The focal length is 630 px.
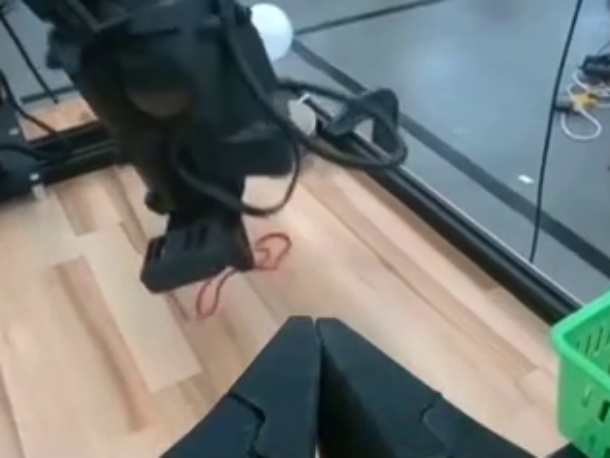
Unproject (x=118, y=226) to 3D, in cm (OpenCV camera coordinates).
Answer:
(-18.1, -0.3, 59.3)

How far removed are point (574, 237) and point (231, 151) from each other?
1.664m

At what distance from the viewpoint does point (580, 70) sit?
266.9 cm

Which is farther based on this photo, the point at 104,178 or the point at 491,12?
the point at 491,12

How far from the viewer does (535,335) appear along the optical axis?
19.23 inches

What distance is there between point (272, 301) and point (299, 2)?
3124 mm

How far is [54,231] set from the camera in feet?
1.931

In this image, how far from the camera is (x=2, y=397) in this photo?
440 mm

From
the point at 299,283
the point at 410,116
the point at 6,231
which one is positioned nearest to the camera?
the point at 299,283

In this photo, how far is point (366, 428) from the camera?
72 mm

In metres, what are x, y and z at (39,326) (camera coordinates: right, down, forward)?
(-0.217, 0.079, 0.494)

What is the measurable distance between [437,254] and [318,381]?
491 mm

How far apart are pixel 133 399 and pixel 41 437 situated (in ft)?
0.219

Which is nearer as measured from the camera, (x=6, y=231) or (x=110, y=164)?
(x=6, y=231)

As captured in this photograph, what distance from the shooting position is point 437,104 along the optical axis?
2.494 m

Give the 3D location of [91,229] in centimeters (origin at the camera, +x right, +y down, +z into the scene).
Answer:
(-20.7, 0.1, 59.1)

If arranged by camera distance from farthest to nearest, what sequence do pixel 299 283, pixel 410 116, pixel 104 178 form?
pixel 410 116, pixel 104 178, pixel 299 283

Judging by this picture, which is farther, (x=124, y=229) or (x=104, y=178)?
(x=104, y=178)

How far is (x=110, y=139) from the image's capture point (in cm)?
68.7

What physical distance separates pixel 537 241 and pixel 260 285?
4.861ft

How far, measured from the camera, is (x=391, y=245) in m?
0.571

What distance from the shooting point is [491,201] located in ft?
6.556

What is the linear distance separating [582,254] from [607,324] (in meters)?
1.670
